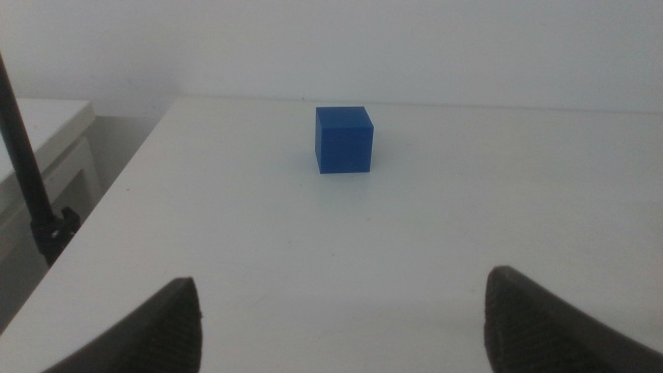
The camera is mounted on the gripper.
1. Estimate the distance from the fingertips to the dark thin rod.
Approximately 42 centimetres.
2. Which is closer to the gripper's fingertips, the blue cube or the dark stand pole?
The blue cube, it's closer.
